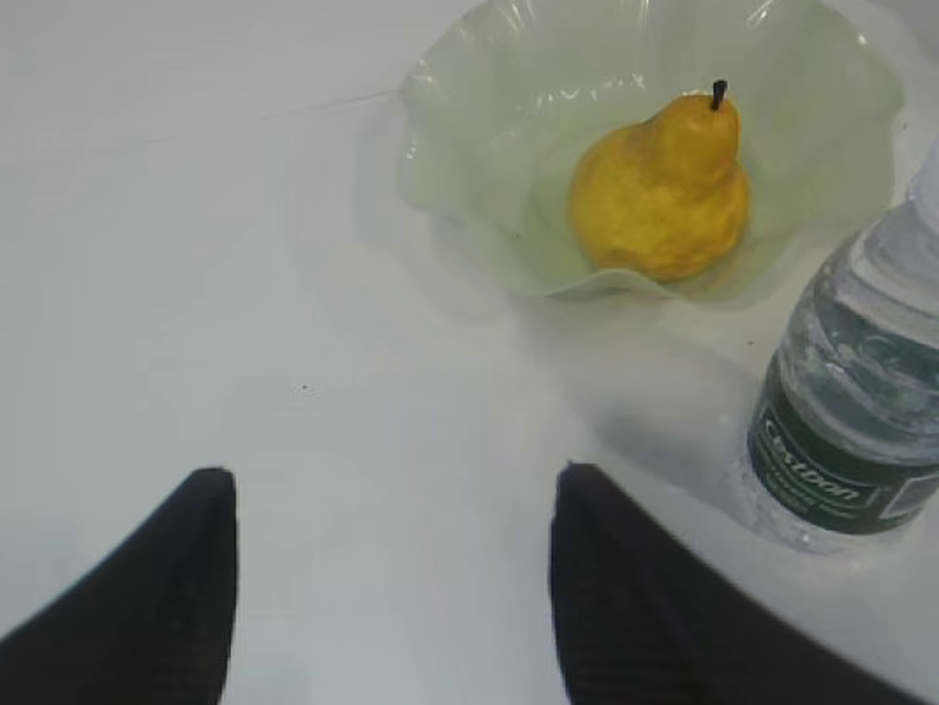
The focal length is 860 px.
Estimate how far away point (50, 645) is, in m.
0.075
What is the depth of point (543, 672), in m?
0.305
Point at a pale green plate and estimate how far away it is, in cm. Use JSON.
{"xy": [481, 101], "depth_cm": 44.7}
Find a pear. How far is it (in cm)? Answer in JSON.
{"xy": [659, 189], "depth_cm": 34.7}
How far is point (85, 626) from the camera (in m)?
0.078
